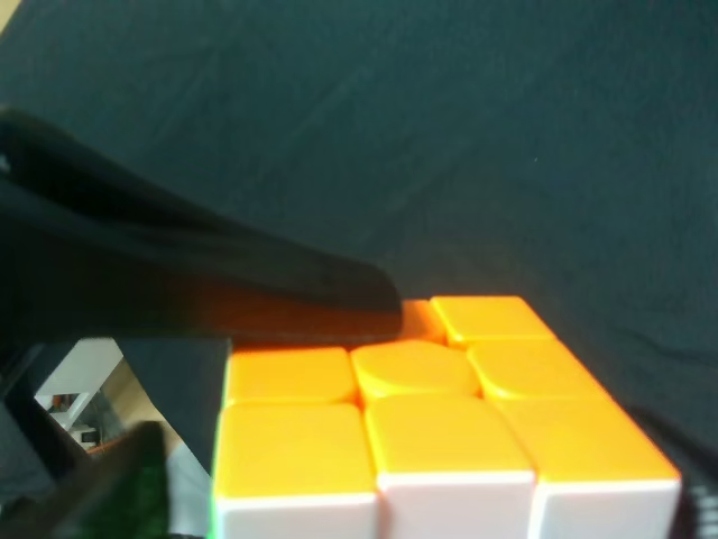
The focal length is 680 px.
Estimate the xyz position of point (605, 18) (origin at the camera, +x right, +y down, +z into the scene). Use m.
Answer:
(0.132, -0.137, 0.375)

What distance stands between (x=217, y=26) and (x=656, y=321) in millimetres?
371

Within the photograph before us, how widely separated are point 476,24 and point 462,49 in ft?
0.058

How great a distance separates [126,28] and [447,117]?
0.310 m

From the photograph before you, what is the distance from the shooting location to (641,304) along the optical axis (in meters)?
0.341

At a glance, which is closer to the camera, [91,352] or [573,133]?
[573,133]

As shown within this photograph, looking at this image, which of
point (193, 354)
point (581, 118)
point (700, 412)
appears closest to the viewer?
point (700, 412)

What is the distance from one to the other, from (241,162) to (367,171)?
99 mm

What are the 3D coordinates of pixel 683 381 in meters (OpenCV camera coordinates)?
(0.153, 0.052, 0.328)

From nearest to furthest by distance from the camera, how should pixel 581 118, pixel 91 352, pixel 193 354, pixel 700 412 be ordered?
1. pixel 700 412
2. pixel 581 118
3. pixel 193 354
4. pixel 91 352

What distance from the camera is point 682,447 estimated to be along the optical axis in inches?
12.74

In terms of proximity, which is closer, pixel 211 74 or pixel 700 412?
pixel 700 412

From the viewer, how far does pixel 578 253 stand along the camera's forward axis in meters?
0.357

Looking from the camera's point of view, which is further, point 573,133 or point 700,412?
point 573,133

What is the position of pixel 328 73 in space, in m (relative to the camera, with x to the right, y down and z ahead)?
(-0.022, -0.129, 0.451)

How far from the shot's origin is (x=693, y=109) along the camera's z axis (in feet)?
1.133

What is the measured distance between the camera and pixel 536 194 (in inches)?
14.57

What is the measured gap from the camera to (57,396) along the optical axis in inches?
54.68

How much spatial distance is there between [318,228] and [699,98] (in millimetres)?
222

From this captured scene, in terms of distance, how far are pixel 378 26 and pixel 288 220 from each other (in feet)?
0.451

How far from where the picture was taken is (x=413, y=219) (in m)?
0.401

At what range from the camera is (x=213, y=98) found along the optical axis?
0.496 metres

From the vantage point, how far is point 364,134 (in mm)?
427
